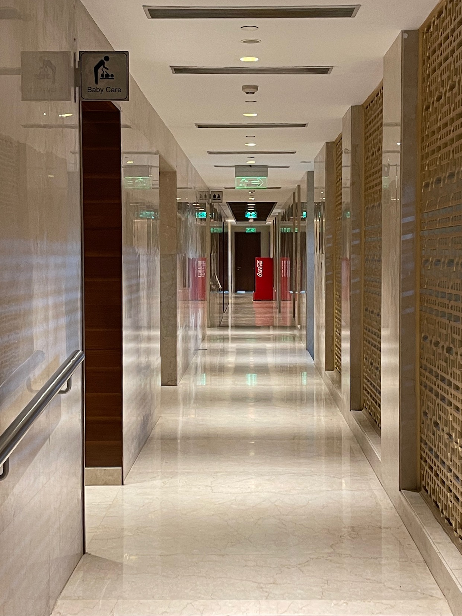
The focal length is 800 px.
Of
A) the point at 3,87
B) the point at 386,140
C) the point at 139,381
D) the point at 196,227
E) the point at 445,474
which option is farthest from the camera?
the point at 196,227

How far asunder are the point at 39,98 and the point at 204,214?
517 inches

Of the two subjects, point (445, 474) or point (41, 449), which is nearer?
point (41, 449)

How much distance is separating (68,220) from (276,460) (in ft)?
11.3

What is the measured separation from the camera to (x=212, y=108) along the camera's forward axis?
850 cm

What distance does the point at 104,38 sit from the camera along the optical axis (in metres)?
5.52

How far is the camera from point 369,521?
542 cm

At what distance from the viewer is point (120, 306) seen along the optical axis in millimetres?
6157

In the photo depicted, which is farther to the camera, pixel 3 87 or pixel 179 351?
pixel 179 351

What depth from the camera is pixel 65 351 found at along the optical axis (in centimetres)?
441

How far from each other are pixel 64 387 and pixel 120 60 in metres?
1.87

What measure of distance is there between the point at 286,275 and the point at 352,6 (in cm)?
2027

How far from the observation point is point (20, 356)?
3479 millimetres

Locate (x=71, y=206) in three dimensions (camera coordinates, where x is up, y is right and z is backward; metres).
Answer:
(0.57, -0.89, -4.52)

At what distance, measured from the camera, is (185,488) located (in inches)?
245

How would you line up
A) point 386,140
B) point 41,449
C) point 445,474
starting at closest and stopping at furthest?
point 41,449
point 445,474
point 386,140

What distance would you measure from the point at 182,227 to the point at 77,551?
7488 millimetres

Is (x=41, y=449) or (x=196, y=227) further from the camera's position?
(x=196, y=227)

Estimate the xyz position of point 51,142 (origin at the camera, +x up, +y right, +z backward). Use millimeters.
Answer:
(831, -902, -4038)

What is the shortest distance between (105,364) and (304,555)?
2.22 m

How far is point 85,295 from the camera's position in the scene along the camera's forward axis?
6161 mm

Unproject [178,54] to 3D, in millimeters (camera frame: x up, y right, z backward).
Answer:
(1917, -394, -6052)

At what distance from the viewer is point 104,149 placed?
6.07 m
